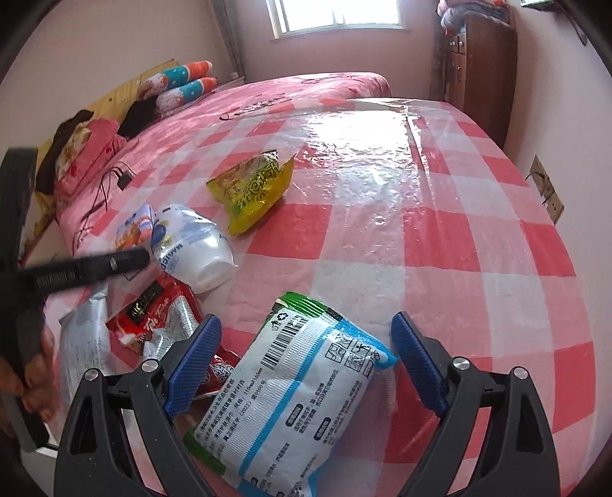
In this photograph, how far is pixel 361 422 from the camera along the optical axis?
0.089 m

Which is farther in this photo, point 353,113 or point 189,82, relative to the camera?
point 189,82

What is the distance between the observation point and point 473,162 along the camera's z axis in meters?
0.199

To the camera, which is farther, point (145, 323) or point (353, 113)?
point (353, 113)

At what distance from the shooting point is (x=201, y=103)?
1436 mm

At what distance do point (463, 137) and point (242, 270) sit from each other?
311 mm

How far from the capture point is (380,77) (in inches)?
42.53

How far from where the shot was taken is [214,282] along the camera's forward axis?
0.479 ft

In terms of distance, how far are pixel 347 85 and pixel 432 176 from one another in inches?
37.81

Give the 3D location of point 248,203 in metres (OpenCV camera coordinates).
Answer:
(-0.047, -0.039, 0.179)

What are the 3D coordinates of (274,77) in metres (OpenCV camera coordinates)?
(-0.401, -2.078, 2.188)

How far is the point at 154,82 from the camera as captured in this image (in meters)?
1.211

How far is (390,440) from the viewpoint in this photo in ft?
0.260

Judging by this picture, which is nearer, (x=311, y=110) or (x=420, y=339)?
(x=420, y=339)

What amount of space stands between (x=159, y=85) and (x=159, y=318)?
2113mm

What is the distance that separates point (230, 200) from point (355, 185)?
0.110m

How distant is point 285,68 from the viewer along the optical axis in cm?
206.3
